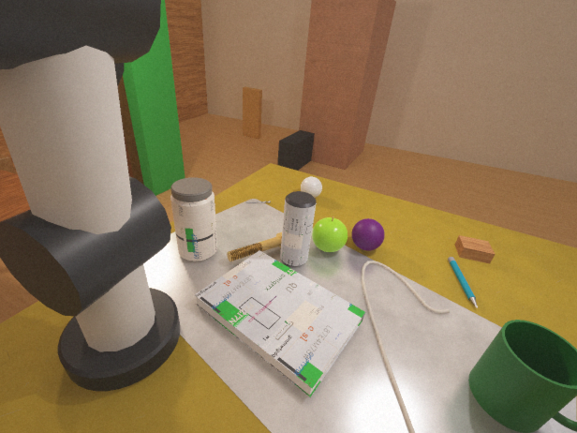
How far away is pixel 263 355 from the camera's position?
38.6 cm

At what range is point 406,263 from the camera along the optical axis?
581mm

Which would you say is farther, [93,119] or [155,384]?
[155,384]

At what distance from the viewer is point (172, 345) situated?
0.379m

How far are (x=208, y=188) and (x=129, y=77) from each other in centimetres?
145.6

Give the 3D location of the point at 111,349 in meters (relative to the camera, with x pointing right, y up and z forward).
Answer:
(-0.205, -0.154, 0.342)

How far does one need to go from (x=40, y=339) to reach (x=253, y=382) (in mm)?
287

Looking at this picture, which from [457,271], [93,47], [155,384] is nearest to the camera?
[93,47]

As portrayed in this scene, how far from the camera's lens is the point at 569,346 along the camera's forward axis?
332 mm

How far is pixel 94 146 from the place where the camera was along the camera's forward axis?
225mm

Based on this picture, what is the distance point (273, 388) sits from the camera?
1.173 feet

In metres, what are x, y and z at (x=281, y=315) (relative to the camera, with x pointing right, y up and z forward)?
(-0.010, -0.143, 0.425)

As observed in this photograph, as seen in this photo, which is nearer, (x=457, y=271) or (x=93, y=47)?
(x=93, y=47)

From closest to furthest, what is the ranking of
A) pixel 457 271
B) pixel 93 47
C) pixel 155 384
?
pixel 93 47, pixel 155 384, pixel 457 271

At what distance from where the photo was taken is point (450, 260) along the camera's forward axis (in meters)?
0.589

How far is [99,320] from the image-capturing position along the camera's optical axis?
31.5cm

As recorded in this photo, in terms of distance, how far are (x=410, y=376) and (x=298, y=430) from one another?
0.537ft

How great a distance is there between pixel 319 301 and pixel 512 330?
246 mm

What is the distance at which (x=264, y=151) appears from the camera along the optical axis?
110.20 inches

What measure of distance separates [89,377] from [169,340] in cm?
8.5

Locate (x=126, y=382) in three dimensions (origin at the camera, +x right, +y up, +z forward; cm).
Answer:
(-18.6, -19.1, 33.9)

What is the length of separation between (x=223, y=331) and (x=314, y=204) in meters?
0.237

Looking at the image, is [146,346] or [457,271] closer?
[146,346]
